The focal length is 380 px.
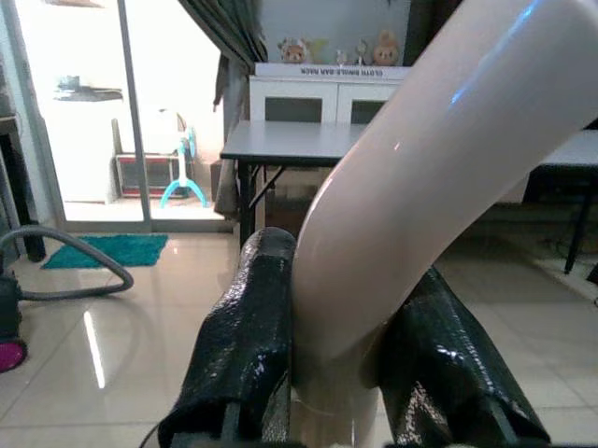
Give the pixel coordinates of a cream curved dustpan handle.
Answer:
(420, 187)

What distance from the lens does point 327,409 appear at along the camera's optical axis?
0.075 m

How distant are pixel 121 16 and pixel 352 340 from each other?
1.792 meters

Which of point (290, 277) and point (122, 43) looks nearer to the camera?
point (290, 277)

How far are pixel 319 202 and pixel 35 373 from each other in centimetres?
125.0

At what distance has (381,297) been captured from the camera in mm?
62

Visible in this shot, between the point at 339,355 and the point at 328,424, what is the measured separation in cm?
2.2

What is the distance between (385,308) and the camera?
63 millimetres

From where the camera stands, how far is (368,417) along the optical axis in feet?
0.269

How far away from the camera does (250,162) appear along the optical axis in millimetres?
893

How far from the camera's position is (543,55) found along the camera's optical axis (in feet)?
0.201

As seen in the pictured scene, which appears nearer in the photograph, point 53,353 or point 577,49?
point 577,49

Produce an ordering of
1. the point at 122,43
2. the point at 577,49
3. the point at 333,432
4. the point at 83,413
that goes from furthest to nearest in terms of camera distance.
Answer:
the point at 122,43 → the point at 83,413 → the point at 333,432 → the point at 577,49

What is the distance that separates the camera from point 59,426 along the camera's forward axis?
2.907 ft

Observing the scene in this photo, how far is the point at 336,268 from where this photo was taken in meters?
0.062

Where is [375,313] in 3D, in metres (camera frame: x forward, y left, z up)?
(0.064, -0.013, -0.016)

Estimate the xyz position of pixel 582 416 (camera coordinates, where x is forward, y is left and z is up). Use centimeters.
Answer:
(93.6, -70.6, -49.2)
